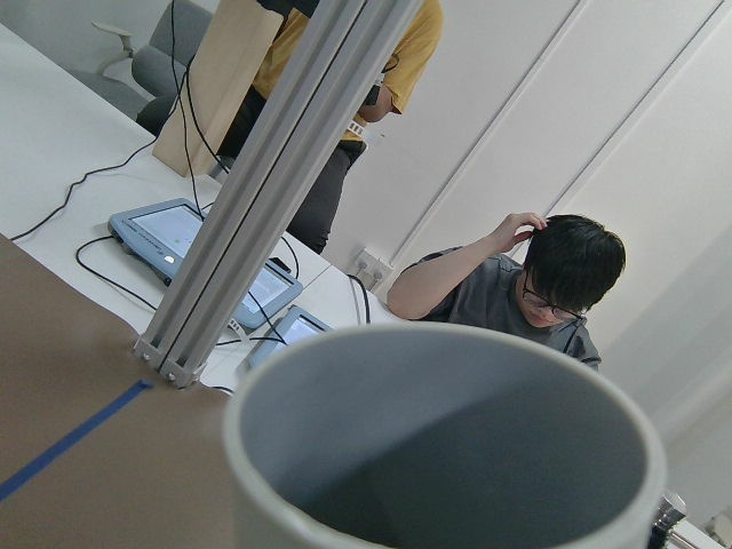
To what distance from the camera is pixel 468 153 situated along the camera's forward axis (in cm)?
227.5

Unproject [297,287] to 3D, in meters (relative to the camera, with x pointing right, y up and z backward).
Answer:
(-0.130, -0.028, -0.992)

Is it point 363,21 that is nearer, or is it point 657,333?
point 363,21

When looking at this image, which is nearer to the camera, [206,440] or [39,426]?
[39,426]

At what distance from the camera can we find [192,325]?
51.0cm

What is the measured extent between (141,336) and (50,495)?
0.174 metres

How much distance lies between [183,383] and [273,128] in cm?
27.3

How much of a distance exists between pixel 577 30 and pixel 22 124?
191.7 cm

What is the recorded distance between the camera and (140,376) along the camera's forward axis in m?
0.519

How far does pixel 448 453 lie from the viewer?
0.484 feet

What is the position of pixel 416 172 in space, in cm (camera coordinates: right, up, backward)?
(22.0, 44.8, -235.2)

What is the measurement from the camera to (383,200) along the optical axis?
7.951 feet

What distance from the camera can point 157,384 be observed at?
1.718 feet

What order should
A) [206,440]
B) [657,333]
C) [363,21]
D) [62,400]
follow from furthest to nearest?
[657,333], [206,440], [62,400], [363,21]

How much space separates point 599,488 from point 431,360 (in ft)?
0.161

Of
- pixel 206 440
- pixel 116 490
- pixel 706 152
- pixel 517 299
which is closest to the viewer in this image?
pixel 116 490

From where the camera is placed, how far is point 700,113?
204.1 cm

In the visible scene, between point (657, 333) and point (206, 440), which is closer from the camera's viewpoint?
point (206, 440)

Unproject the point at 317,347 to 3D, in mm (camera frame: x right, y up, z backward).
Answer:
(-13, -19, -135)

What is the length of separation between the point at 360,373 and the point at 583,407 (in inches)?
2.20

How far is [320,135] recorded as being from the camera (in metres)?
0.427

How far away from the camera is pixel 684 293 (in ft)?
7.398

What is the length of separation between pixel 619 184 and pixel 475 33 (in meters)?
0.853
